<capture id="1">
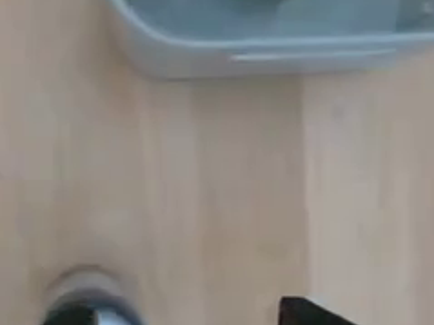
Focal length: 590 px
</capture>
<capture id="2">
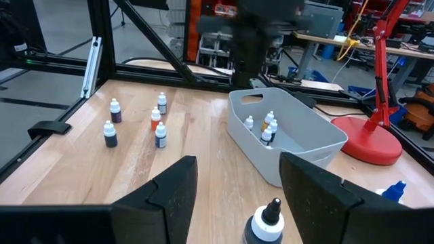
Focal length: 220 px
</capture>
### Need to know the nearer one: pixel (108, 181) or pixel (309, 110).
Pixel (108, 181)

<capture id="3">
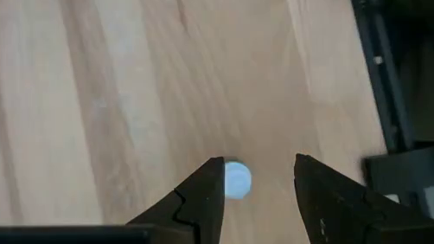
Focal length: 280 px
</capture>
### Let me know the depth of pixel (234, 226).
About 17 cm

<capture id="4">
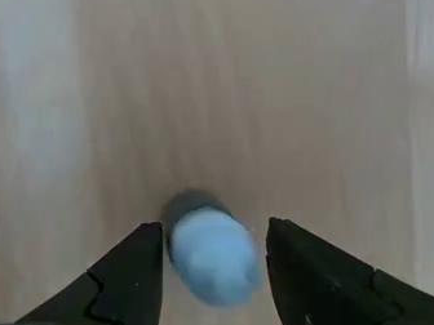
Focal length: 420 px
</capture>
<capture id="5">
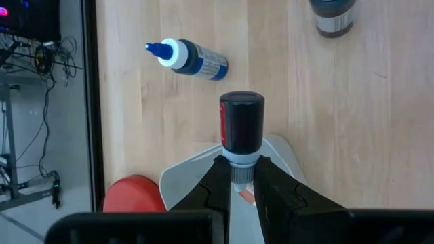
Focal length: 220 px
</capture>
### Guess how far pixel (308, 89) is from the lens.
About 23 cm

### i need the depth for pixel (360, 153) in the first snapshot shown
About 26 cm

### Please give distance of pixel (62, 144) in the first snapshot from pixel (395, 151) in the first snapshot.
About 14 cm

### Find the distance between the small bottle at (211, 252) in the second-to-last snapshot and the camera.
About 10 cm

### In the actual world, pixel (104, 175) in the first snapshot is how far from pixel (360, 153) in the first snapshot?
About 11 cm

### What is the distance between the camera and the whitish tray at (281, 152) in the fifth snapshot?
About 20 cm

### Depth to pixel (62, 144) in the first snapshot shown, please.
About 23 cm

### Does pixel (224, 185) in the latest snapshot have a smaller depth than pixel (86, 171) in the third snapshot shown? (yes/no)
Yes

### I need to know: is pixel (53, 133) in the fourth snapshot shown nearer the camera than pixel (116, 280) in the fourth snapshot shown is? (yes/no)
No

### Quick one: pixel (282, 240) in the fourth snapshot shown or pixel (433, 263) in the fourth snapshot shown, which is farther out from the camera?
Pixel (433, 263) in the fourth snapshot shown

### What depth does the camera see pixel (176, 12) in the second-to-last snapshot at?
About 12 cm

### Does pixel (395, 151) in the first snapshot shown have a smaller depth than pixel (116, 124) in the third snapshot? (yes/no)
No

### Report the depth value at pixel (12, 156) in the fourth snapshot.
About 11 cm

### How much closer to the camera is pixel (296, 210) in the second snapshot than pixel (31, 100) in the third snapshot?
8 cm

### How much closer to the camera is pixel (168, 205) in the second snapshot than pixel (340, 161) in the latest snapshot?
16 cm

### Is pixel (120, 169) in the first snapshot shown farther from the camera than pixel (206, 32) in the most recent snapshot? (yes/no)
No

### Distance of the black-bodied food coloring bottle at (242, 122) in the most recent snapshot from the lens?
About 9 cm

